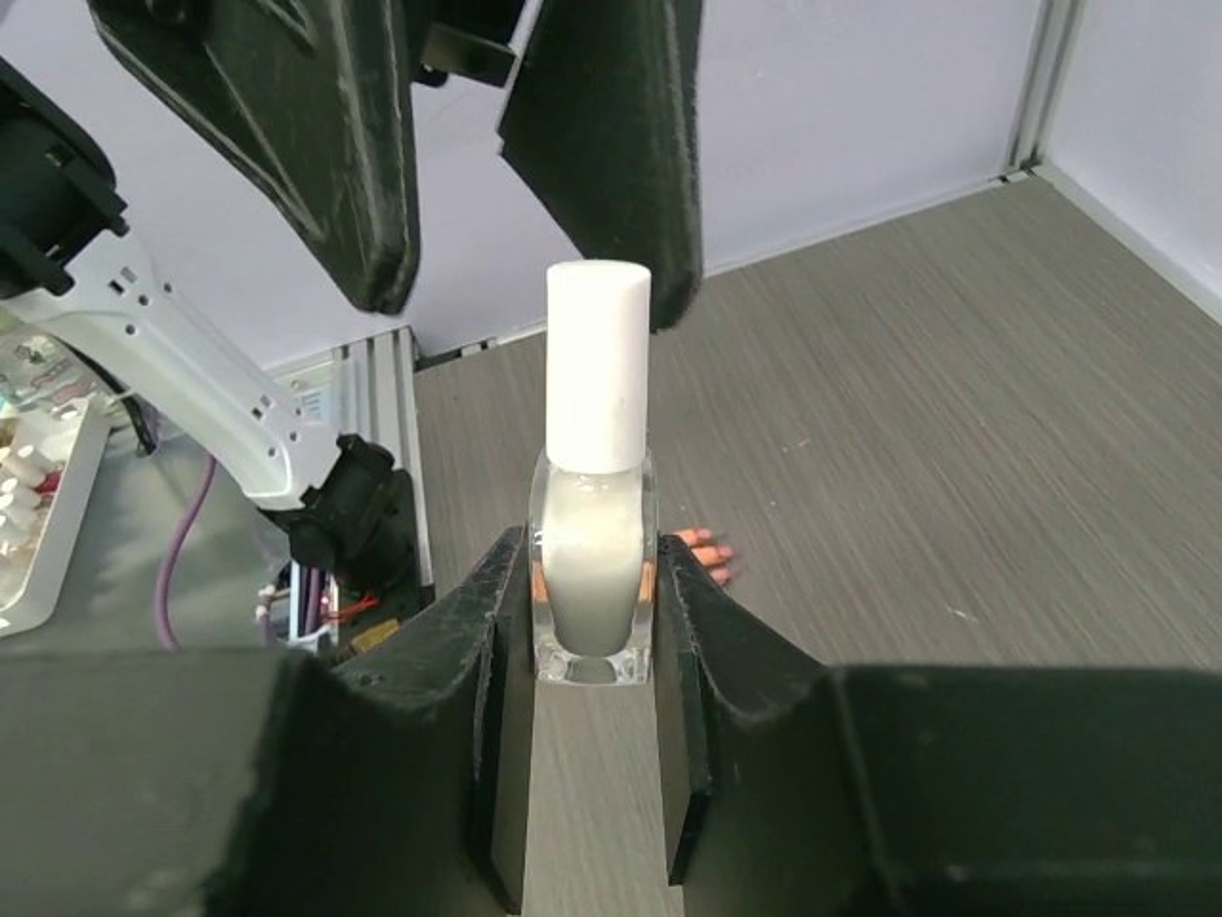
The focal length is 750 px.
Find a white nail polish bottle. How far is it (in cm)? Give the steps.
Position in the image: (592, 495)
Endpoints: (593, 262), (593, 682)
Span in the image = 682 - 262 = 420 px
Actual span ≈ 6.9 cm
Distance from the camera = focal length · actual span / span in the image = 750 · 6.9 / 420 = 12.3 cm
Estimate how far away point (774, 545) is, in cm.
58.3
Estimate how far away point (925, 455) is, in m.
0.605
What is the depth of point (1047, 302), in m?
0.679
